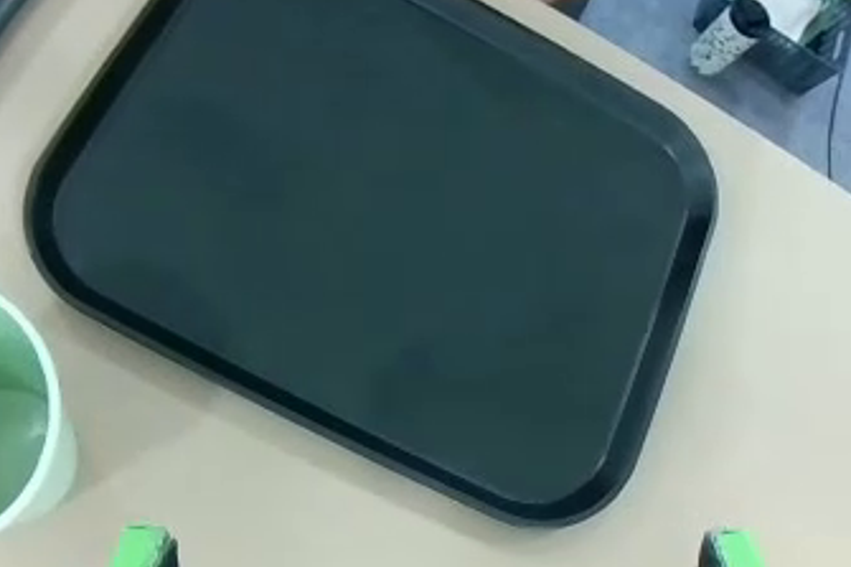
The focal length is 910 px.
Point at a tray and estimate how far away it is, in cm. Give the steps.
Pixel: (334, 186)
Edge pixels: (104, 67), (672, 351)
Size in the image = sqrt((672 - 104)^2 + (351 - 67)^2) = 635 px
Actual size ≈ 34.4 cm
Distance from the camera = focal length * actual size / size in the image = 910 * 34.4 / 635 = 49.3 cm
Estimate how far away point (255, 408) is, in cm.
43.8
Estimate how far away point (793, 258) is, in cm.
55.4
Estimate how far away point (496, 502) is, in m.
0.449
